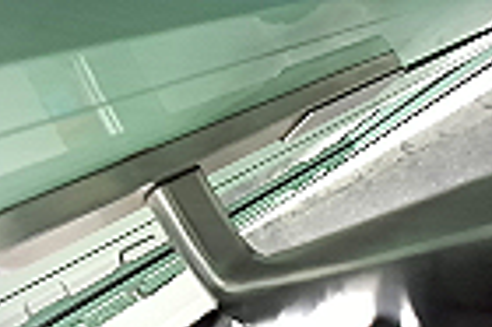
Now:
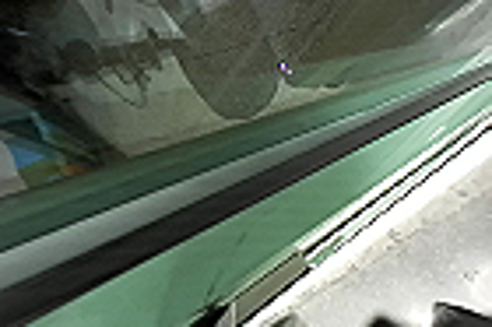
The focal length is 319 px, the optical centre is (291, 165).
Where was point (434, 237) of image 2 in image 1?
[447, 150]
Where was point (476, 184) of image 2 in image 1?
out of view
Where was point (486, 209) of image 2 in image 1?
out of view
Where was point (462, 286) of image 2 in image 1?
hidden
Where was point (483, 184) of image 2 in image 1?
out of view
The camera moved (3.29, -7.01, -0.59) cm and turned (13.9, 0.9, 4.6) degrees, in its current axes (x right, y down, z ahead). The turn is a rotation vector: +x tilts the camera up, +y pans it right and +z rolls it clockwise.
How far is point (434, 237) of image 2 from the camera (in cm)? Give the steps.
Match in image 1: (447, 150)
Lens distortion: small
Corrected for the turn = (447, 150) rotated by (-13.9, -0.9, -4.6) degrees = (444, 215)
Parallax in y = 215 - 237 = -22 px
Pixels from centre = 215 - 165 = 50 px
Depth = (focal length · move down - pixels from centre · move ahead) / parallax = (319 · (-7.01) - 50 · (-0.59)) / (-22) = (-2236.19 - (-29.5)) / (-22) = -2206.69 / (-22) = 100.3 cm
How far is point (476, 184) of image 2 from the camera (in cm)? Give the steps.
Match in image 1: out of view, so can't triangulate
Estimated depth ≈ 92.2 cm
